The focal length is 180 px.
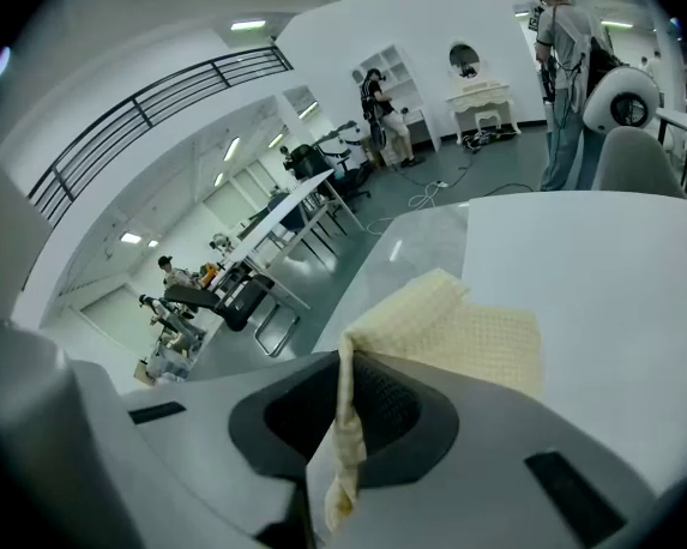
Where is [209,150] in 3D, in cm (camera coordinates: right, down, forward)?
(-286.1, -256.1, 284.0)

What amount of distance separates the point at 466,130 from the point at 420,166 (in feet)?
3.838

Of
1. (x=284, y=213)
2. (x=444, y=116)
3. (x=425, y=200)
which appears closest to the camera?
(x=284, y=213)

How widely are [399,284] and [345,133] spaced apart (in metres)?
3.743

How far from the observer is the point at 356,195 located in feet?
8.716

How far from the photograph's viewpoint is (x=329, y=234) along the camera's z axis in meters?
2.442

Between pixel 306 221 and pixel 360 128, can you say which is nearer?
pixel 306 221

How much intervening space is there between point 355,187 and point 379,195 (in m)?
0.600

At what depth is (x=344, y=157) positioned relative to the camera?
277.4 cm

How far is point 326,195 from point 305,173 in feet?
1.580

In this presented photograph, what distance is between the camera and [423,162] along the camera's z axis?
7.859 ft

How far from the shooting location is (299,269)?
229.6 cm

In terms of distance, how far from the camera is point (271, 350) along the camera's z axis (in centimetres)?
162.8

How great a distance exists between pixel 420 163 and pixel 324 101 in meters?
2.600

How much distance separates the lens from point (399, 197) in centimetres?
206.8

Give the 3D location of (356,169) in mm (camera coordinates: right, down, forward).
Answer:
(184, -1525, 2391)

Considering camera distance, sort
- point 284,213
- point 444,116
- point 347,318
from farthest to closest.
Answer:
point 444,116 → point 284,213 → point 347,318

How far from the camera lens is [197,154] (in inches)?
102.24

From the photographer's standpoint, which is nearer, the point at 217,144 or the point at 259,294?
the point at 259,294

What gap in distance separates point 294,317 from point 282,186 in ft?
16.040

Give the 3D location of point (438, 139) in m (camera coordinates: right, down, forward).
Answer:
(1.640, -2.344, 2.454)

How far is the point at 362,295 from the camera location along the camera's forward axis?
0.369 metres
